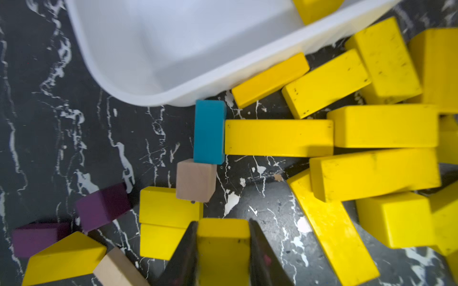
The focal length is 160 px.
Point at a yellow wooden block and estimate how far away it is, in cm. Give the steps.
Pixel: (223, 249)
Edges: (198, 252), (250, 252)
Apparent size = 250 - 198 = 52 px
Actual size ≈ 2.5 cm
Depth = focal length · actual size / apparent size = 160 · 2.5 / 52 = 7.7 cm
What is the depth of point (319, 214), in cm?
13.2
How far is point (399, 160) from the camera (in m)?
0.12
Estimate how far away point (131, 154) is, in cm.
17.2
